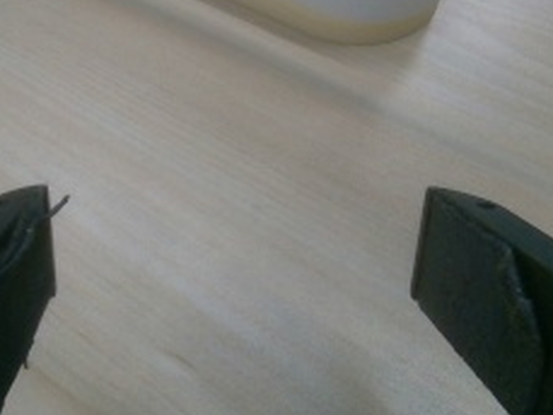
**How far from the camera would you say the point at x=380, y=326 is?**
5.5 inches.

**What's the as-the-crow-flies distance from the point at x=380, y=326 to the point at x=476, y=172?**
2.3 inches.

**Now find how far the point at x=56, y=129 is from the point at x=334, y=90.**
3.6 inches.

